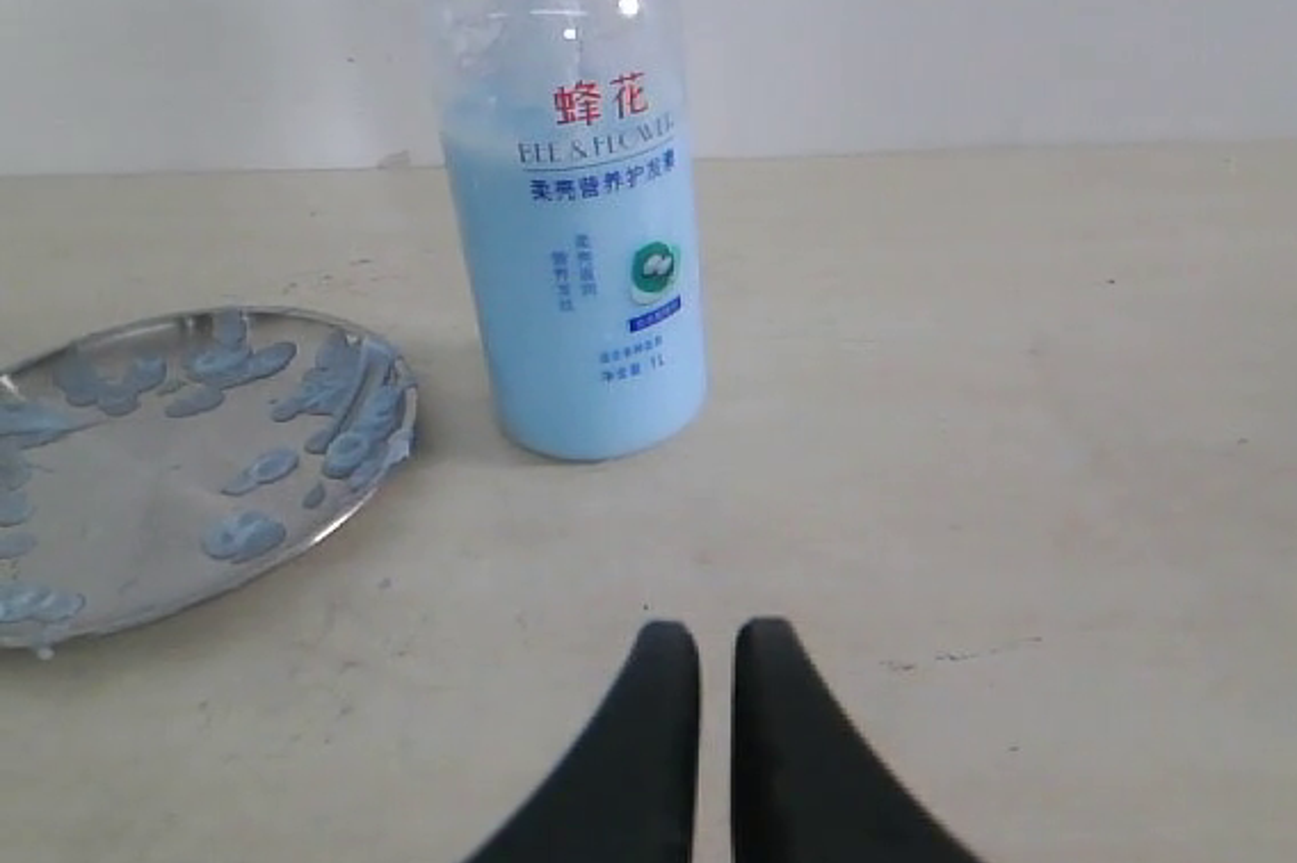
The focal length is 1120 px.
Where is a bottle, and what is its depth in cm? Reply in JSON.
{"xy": [551, 17], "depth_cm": 34.6}
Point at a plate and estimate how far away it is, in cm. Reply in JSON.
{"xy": [186, 450], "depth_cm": 45.7}
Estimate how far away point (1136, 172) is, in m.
0.64
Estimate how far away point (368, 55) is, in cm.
65.6
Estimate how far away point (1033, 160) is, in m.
0.66
